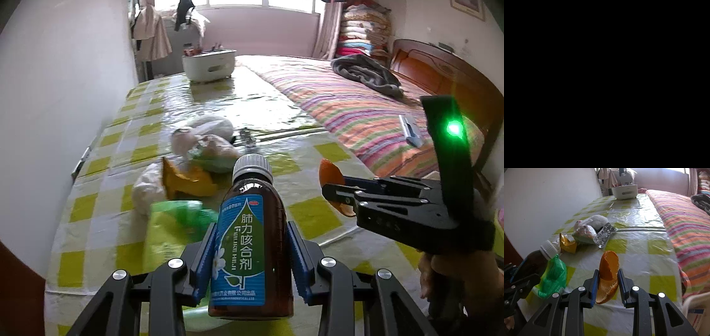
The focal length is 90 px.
Query: Is the yellow wrapper at (568, 243) less than 40 centimetres away from where the picture was taken?
Result: Yep.
Query: Estimate how far from the lens the green plastic bag at (553, 277) is. Use a full sentence.
Result: The green plastic bag at (553, 277) lies at roughly 17.1 centimetres from the camera.
Query: Who's farther from the camera here, the silver blister pack at (604, 235) or the yellow-green checked plastic cover at (635, 215)? Use a full sentence.
Result: Between the silver blister pack at (604, 235) and the yellow-green checked plastic cover at (635, 215), the one lying at greater depth is the yellow-green checked plastic cover.
Query: Please verify whether the lens is less than 100 centimetres from the white tub at (625, 192).
Result: Yep.
